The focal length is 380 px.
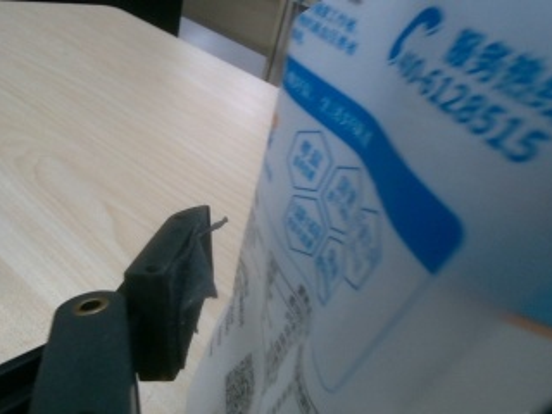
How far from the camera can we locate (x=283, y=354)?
3.00 inches

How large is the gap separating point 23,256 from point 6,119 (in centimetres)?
15.7

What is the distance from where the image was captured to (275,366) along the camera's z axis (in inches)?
3.10

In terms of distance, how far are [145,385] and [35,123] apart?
0.814ft

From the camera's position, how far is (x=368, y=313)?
0.177ft

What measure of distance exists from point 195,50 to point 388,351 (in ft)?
1.935

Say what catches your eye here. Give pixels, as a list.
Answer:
- bag [432,173]

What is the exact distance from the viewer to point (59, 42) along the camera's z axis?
1.477 ft

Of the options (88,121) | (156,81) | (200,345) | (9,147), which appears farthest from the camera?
(156,81)

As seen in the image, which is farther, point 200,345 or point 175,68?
point 175,68

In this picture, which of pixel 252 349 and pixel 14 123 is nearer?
pixel 252 349

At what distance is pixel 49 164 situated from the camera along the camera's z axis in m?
0.272

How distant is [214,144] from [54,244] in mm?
178

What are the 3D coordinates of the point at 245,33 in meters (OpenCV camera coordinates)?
(-0.144, -0.829, 1.789)

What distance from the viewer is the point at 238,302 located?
116 millimetres

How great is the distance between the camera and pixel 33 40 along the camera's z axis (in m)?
0.433

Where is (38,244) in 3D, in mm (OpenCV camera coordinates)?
(-136, 21, 214)

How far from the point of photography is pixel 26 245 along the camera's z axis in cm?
21.2
